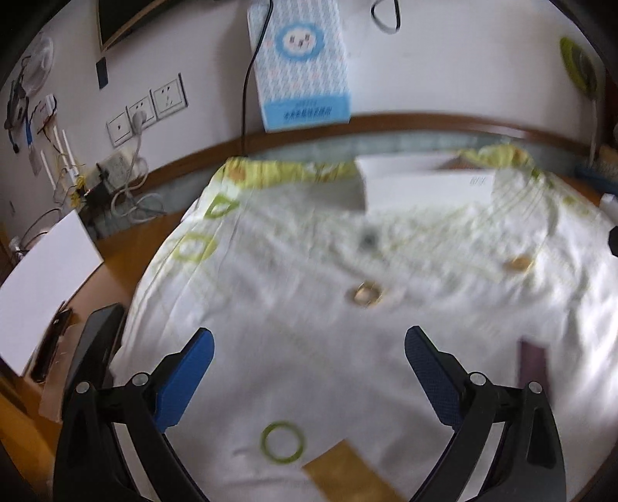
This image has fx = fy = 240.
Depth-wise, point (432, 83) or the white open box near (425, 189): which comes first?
The white open box near (425, 189).

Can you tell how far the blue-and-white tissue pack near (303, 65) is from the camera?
28.2 centimeters.

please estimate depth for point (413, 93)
35.5 centimeters.

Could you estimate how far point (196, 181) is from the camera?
46.9 centimeters.

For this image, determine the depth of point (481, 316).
13.8 centimeters.

